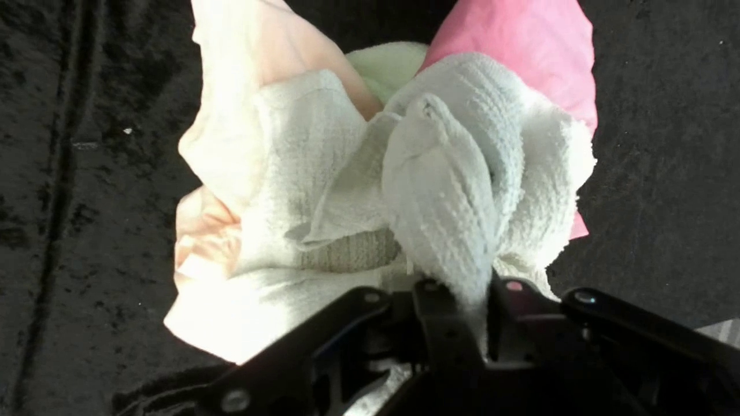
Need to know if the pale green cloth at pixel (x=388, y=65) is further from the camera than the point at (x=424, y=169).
Yep

